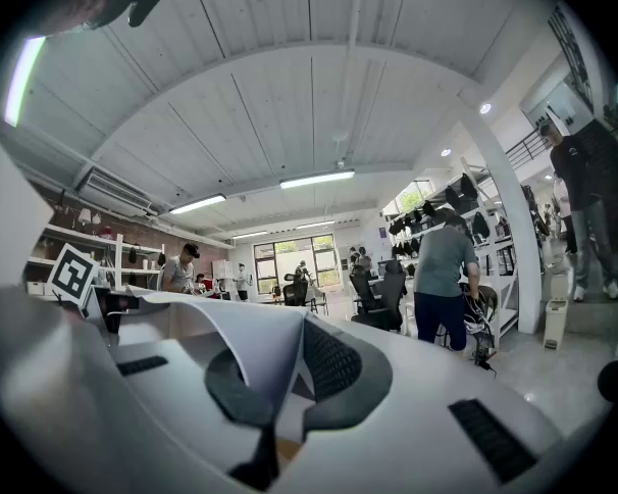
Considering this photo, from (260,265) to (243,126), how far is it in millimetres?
4404

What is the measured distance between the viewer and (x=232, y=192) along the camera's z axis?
248.0cm

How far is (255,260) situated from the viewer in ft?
17.293

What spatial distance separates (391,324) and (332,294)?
377.5 cm

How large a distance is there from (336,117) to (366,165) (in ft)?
3.988

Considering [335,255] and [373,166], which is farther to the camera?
[335,255]

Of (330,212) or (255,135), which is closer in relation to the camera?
(255,135)

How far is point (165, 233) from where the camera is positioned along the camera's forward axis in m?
3.130

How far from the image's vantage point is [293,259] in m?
5.257

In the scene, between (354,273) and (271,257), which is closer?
(354,273)

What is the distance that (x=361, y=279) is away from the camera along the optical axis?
6.865 ft

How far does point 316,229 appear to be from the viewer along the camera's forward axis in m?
5.337

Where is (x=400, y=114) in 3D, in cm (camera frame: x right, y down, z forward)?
(118.9, -168.8, 141.6)

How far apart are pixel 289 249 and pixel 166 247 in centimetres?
368.9

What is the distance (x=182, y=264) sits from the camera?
1666mm

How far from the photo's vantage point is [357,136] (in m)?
1.817

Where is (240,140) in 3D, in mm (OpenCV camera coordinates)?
(-883, -1362, 1617)

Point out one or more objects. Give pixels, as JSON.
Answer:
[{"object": "cloth", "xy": [251, 357]}]
